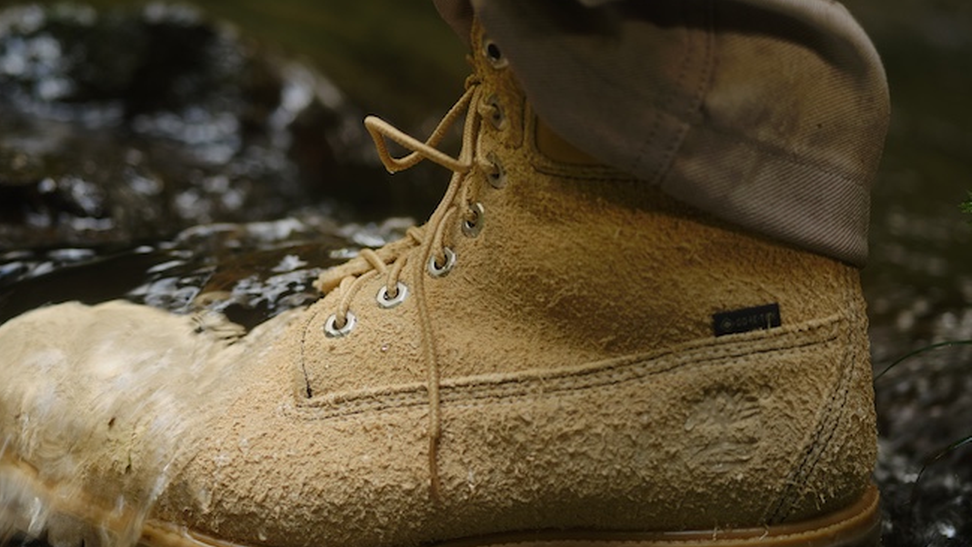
### Of the surface at [592, 36] and the boot laces at [423, 237], is the latter farther from the camera? Write 1 for yes and 0 for no.
1

### need distance the surface at [962, 466] to the tan suede boot at [471, 415]
Give it in millimetres. Leave out the unit.
217

### how far is the boot laces at [423, 237] from the surface at [951, 529] in real life
Give it in millimetres. Leave out the unit.
223

### the surface at [962, 466] vs the tan suede boot at [471, 415], which is further away
surface at [962, 466]

### Estimate, in the real 3D scene, the distance from the surface at [532, 279] to the surface at [592, 36]. Give it in millimetres. Leave out the unit.
93

